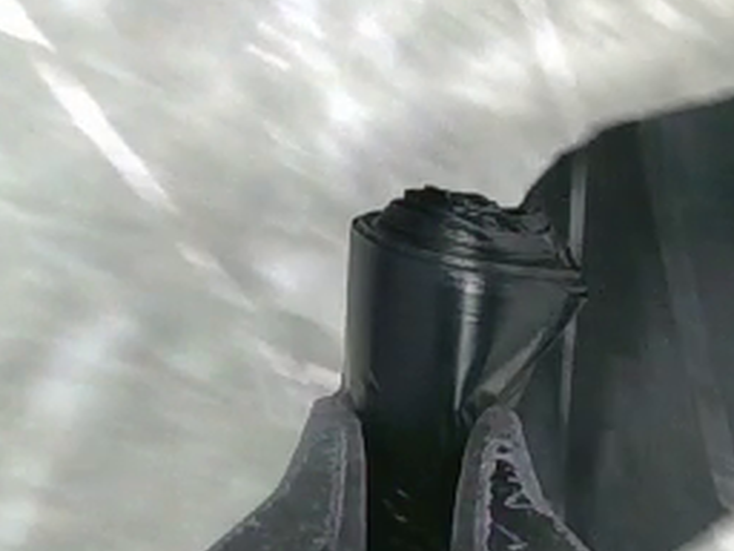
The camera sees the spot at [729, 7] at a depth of 0.524 meters.
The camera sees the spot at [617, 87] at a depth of 0.480 meters.
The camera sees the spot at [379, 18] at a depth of 0.445 meters.
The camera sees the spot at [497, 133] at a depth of 0.448 meters.
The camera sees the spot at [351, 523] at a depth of 0.102 meters.
